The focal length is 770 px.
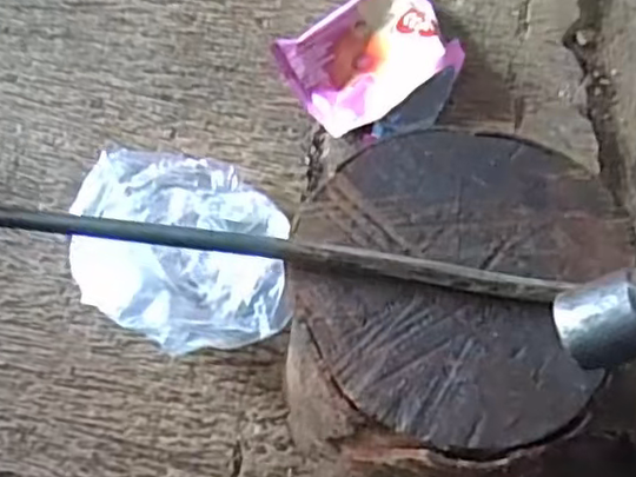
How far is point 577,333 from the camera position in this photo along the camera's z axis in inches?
14.46

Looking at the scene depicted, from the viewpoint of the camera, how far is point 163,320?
0.57 metres

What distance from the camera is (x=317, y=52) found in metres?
0.69

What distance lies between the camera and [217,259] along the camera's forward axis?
0.61m

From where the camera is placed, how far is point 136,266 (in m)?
0.59

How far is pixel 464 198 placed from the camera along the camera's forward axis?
1.442 ft

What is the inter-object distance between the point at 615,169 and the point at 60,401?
50.4cm

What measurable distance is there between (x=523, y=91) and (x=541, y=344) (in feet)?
1.20

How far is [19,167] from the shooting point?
0.68 metres

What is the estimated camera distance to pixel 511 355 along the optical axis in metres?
0.40

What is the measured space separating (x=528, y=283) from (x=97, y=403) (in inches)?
14.00

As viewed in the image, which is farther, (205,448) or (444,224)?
(205,448)

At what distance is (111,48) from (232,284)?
0.913 feet

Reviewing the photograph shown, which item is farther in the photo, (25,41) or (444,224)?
(25,41)

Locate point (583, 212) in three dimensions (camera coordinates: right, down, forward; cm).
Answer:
(15.3, -1.5, 43.6)

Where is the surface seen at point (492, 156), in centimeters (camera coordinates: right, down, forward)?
(10.4, -4.9, 45.1)

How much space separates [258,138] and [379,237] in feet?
0.93

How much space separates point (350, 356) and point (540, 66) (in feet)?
1.40

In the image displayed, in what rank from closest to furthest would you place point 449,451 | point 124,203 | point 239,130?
point 449,451, point 124,203, point 239,130

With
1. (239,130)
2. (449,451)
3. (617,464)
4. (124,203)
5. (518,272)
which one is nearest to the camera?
(449,451)

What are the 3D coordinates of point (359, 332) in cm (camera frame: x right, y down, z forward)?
(2.2, 5.0, 40.5)

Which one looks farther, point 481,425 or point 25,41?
point 25,41

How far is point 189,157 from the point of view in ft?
2.20
